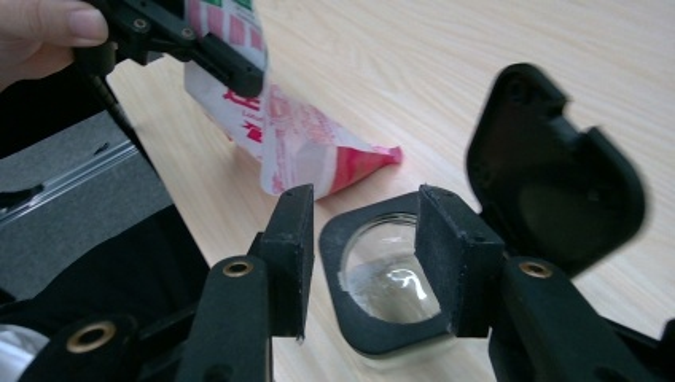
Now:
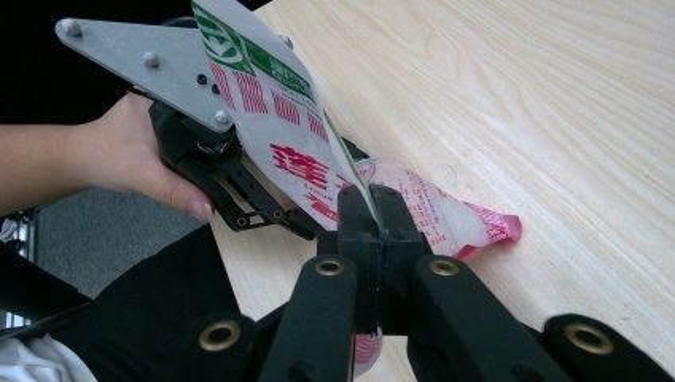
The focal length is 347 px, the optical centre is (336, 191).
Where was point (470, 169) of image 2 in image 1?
[370, 124]
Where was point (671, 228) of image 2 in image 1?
hidden
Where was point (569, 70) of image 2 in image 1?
[434, 57]
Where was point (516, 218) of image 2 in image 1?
[398, 148]
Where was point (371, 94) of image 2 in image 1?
[294, 81]
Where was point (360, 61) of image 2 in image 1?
[284, 59]
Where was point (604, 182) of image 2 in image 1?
[458, 123]
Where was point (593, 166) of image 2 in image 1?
[451, 114]
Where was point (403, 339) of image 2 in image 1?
hidden
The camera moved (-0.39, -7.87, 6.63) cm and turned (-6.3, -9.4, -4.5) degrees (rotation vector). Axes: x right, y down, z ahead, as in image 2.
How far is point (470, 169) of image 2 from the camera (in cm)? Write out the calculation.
Match in image 1: (370, 124)
Lens distortion: small
Without the rotation = (370, 124) rotated by (6.3, 9.4, 4.5) degrees = (438, 86)
Disparity in y = 86 − 169 = -83 px
Pixels from centre = 86 − 191 = -105 px
Depth = (focal length × move down − pixels from centre × move ahead) ÷ disparity = (347 × (-7.87) − (-105) × 6.63) ÷ (-83) = (-2730.89 − (-696.15)) ÷ (-83) = -2034.74 ÷ (-83) = 24.5 cm
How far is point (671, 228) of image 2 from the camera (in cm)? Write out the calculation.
Match in image 1: hidden, so can't triangulate
Depth ≈ 19.8 cm
